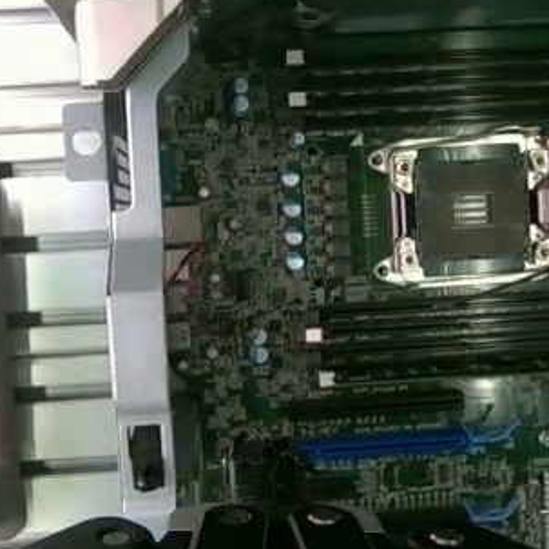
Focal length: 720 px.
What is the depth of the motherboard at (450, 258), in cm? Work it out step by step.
Actual size: about 24.4 cm
Edge pixels: (450, 33), (450, 510)
Size in pixels = 510 - 33 = 477 px
Depth = focal length * actual size / size in pixels = 720 * 24.4 / 477 = 36.8 cm
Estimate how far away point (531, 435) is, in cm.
36.7
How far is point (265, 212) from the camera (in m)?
0.359
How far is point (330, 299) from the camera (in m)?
0.362
